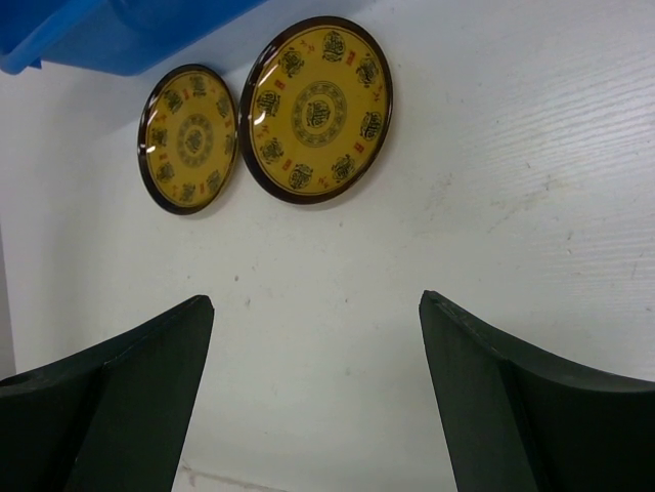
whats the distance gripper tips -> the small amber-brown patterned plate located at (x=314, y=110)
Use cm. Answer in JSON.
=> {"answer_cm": 23.7}
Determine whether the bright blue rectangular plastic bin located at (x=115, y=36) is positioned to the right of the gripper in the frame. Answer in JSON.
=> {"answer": false}
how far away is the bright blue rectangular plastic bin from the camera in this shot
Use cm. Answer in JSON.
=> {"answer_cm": 36.9}
